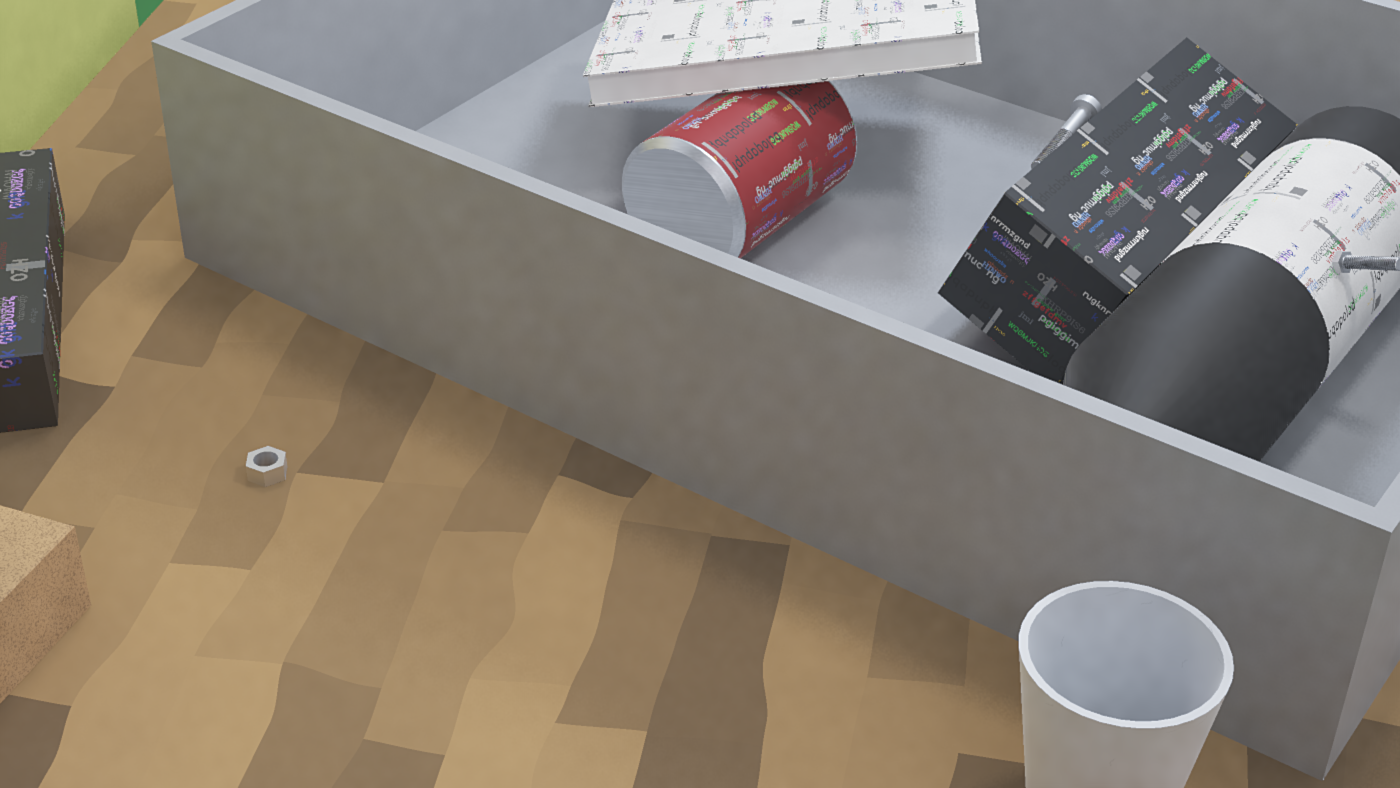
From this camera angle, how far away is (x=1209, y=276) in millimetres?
877

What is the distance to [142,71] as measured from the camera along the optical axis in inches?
47.36

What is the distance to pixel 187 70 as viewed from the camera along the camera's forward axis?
967 millimetres

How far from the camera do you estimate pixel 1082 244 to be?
91.6cm

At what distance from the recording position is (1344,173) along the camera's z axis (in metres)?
0.95

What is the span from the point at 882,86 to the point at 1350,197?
1.089ft

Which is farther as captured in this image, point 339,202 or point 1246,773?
point 339,202

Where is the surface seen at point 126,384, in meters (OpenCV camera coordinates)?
(-0.264, -0.004, 0.956)

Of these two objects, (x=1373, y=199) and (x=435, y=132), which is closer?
(x=1373, y=199)

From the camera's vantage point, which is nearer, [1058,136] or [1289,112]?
[1058,136]

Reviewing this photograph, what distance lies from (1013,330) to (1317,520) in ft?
0.86

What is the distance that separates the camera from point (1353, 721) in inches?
30.65

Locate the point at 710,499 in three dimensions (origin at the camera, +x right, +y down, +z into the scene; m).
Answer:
(0.005, 0.045, 0.895)

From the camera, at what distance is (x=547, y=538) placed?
2.862 ft

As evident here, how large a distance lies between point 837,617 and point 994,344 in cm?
20.8

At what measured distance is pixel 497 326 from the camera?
0.92 metres

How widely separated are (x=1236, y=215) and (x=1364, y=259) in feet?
0.20

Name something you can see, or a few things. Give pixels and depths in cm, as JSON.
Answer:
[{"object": "can", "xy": [742, 164], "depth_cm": 99.5}, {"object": "bottle", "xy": [1259, 291], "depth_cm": 87.3}]
